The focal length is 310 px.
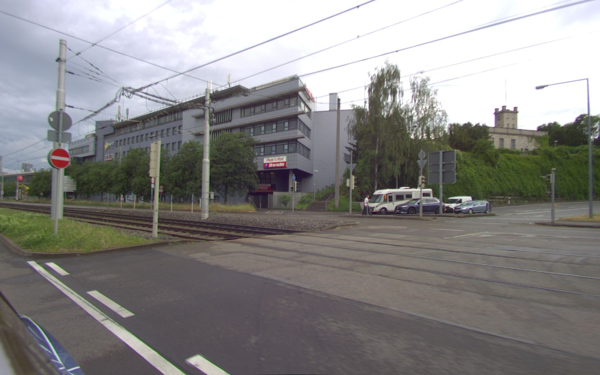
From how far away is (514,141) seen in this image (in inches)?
2706

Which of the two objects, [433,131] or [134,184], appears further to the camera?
[134,184]

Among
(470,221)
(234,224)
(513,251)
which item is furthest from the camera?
(470,221)

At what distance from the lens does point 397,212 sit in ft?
98.3

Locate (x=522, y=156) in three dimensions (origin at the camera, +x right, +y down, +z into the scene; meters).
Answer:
(42.06, -5.34, 57.85)

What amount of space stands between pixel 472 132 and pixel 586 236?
53195mm

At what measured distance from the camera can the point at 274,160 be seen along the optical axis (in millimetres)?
49634

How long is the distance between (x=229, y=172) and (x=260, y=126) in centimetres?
1612

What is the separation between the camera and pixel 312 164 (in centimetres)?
5728

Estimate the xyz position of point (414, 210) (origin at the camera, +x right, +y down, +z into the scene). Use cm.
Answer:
(1123, 220, 2936)

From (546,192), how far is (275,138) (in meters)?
47.9

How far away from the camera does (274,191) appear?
185 ft

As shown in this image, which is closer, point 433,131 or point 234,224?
point 234,224

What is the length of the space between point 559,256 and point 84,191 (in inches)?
3235

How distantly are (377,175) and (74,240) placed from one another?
118ft

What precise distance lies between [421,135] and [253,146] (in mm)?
22354

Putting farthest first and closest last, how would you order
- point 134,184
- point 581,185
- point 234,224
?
point 581,185, point 134,184, point 234,224

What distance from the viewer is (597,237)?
40.4 ft

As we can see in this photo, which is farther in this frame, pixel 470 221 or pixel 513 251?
pixel 470 221

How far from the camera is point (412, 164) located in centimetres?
3953

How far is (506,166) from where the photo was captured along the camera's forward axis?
2091 inches

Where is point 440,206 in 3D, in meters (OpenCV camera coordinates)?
(12.48, 1.69, 26.84)

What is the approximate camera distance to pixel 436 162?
91.0 ft
